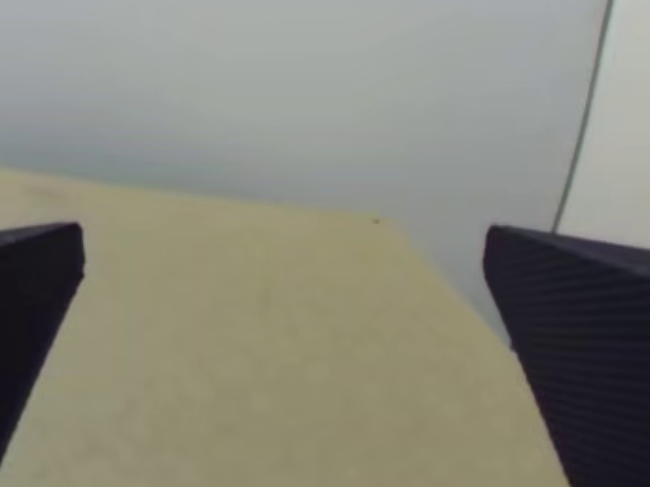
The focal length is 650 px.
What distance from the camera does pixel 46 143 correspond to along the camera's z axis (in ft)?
1.875

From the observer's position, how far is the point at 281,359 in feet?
1.199

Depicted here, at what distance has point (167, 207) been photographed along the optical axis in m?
0.521

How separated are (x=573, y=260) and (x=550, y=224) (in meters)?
0.767

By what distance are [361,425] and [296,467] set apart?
0.049 metres

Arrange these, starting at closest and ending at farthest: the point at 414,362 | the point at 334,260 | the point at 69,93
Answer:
1. the point at 414,362
2. the point at 334,260
3. the point at 69,93

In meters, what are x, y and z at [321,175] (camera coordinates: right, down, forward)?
(-0.004, -0.071, 0.673)

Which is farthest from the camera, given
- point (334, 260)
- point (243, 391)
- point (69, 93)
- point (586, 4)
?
point (586, 4)

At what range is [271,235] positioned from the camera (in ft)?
1.704

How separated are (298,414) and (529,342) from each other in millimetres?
241

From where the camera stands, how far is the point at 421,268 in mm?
518

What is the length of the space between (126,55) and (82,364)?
344 millimetres

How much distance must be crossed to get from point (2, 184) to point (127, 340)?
219 mm

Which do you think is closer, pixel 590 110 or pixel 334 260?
pixel 334 260

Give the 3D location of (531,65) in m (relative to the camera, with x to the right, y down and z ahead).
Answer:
(0.238, -0.194, 0.697)

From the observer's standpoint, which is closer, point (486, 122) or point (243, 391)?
point (243, 391)

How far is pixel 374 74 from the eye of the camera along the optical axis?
0.642 m

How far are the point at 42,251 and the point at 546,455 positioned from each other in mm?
301

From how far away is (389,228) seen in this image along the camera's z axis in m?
0.583

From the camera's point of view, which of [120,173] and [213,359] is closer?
[213,359]

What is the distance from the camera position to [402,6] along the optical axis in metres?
0.620

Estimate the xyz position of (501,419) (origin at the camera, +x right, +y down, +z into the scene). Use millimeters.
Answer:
(97, 102, 348)

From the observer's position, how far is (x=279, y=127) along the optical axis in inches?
25.04
